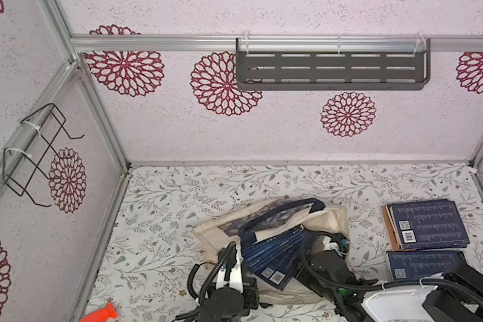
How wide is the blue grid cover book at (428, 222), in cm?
13.4
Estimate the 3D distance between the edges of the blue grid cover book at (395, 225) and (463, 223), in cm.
18.9
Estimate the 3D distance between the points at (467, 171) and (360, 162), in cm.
34.9
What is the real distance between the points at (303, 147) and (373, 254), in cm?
43.3
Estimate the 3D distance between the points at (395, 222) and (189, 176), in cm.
65.4
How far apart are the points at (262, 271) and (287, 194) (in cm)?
29.2
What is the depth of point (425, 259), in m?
0.979
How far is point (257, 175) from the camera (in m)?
1.209
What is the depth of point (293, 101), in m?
1.104
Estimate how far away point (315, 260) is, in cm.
74.5
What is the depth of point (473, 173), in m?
1.237
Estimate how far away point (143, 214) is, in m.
1.108
